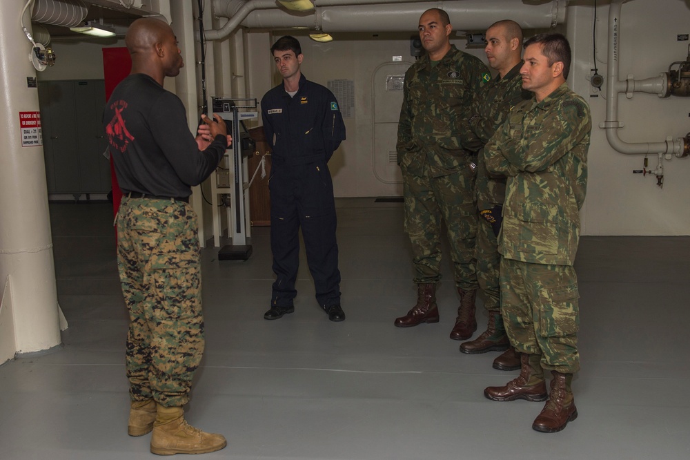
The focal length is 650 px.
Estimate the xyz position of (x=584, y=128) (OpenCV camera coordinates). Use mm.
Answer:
(975, -411, 2656)

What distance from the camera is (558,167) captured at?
2.72m

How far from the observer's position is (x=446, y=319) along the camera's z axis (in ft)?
14.0

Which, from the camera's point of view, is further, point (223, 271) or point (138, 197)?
point (223, 271)

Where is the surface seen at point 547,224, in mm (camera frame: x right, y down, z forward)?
(836, -21, 2697)

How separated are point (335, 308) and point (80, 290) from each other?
2213 millimetres

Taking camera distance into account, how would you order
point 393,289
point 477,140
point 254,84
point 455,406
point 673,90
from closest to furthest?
point 455,406
point 477,140
point 393,289
point 673,90
point 254,84

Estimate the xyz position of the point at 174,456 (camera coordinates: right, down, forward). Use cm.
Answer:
(-69, 91, 264)

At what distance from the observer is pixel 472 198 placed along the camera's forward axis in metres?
3.89

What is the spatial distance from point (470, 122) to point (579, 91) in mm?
3600

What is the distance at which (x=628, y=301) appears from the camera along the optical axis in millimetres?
4582

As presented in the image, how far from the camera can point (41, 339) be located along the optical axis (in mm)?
3771

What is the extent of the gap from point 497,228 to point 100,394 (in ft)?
7.05

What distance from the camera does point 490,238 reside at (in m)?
3.49

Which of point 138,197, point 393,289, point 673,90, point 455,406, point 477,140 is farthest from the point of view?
point 673,90

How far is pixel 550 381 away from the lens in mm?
3180

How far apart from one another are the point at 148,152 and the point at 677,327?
3332mm

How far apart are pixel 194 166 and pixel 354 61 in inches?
289

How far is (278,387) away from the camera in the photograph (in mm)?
3252

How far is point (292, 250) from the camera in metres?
4.45

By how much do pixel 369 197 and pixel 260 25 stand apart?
3431 mm

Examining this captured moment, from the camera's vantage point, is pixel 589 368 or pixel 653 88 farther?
pixel 653 88

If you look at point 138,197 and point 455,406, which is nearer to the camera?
point 138,197
